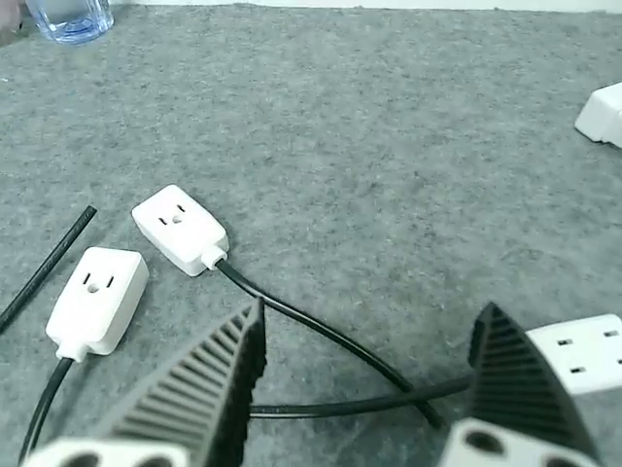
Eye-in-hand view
I want to know how far the spot at pixel (337,254) is from the camera.
A) 23.9 centimeters
B) 11.8 centimeters
A
Camera-to-spot at pixel (301,359) range?
A) 20.4 centimeters
B) 6.5 centimeters
C) 9.5 centimeters
D) 14.0 centimeters
A
For the log: distance between the spot at pixel (166,192) and the spot at pixel (337,254)?
A) 9.9 centimeters
B) 17.7 centimeters
C) 3.1 centimeters
D) 5.5 centimeters
A
depth of the spot at pixel (290,37)
A) 61.2 centimeters
B) 36.5 centimeters
C) 102.8 centimeters
B
Nearer to camera: the spot at pixel (157,291), or the spot at pixel (336,128)?
A) the spot at pixel (157,291)
B) the spot at pixel (336,128)
A
So how far away from us is the spot at pixel (324,378) in this picture?
A) 19.9 centimeters
B) 12.1 centimeters
A
